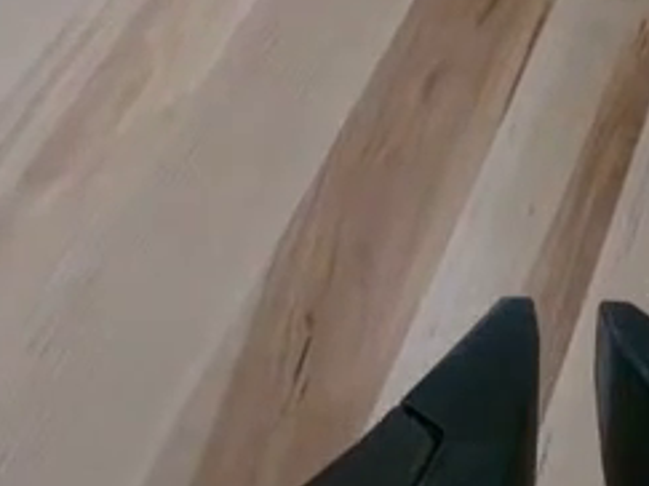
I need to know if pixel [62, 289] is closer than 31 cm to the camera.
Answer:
yes
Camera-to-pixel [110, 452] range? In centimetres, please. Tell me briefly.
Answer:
Close to 22.6 cm.
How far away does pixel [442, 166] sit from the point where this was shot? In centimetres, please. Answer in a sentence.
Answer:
It's about 26.5 cm away.
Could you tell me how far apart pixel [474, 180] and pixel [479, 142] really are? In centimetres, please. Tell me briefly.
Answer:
Estimated: 1.4 cm.
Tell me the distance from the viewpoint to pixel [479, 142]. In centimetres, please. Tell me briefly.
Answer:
Looks like 26.9 cm.
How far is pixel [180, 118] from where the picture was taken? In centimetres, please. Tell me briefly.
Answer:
Roughly 26.5 cm from the viewpoint.
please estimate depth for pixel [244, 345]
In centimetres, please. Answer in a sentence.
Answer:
Pixel [244, 345] sits about 23.9 cm away.
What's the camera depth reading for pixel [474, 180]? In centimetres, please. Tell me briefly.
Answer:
Close to 26.3 cm.
